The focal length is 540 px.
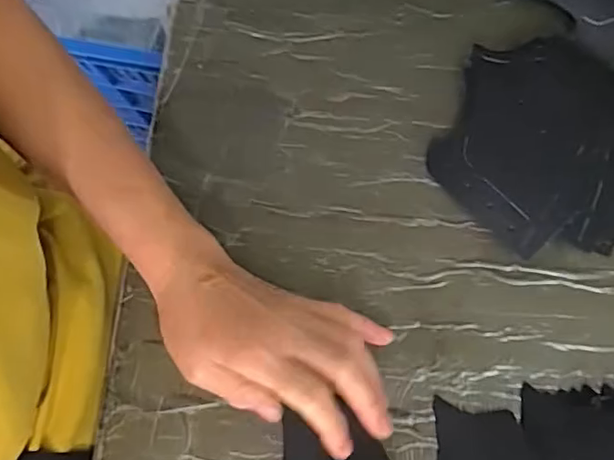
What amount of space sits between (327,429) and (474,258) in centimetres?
15.4

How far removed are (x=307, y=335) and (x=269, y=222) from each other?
0.10 meters

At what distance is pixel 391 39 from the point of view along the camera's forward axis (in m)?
0.41

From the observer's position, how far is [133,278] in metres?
0.38

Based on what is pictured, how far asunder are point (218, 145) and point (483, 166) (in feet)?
0.62

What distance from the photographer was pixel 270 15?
1.421ft

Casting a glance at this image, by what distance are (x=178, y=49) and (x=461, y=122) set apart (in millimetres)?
216

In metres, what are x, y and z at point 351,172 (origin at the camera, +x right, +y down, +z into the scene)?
(0.035, -0.039, 0.387)

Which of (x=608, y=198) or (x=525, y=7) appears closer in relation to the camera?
(x=608, y=198)

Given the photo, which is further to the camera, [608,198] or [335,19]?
[335,19]

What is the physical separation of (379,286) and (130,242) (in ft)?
0.51

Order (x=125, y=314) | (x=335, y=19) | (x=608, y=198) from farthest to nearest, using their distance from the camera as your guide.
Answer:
(x=335, y=19) → (x=125, y=314) → (x=608, y=198)

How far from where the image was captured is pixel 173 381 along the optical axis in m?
0.36

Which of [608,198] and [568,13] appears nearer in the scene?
[608,198]

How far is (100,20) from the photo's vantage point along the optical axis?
2.562ft

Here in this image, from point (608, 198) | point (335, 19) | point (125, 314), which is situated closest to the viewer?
point (608, 198)

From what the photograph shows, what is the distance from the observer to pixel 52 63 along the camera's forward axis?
34.3 centimetres

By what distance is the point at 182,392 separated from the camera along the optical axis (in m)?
0.35

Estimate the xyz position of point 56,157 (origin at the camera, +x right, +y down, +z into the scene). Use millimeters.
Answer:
(-138, -38, 335)

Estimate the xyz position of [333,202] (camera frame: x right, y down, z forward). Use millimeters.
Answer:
(22, -18, 383)

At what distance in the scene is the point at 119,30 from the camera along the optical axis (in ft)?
2.58

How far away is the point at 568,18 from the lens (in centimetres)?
39.2

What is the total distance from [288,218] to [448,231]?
0.11 meters
